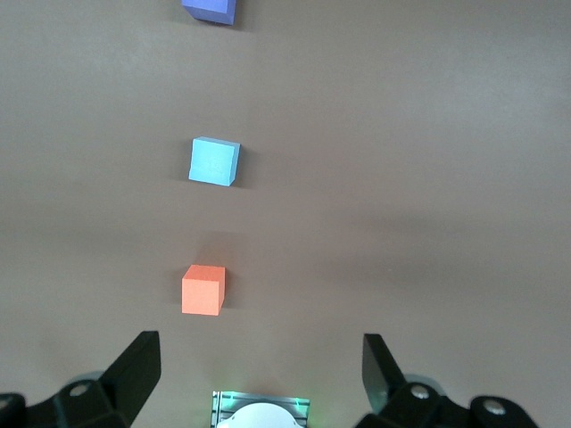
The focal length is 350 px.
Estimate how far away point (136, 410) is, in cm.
12.5
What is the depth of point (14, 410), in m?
0.096
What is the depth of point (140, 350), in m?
0.130
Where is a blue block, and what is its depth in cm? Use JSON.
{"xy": [213, 160], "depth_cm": 50.5}
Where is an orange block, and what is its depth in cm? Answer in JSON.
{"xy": [204, 291], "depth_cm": 56.3}
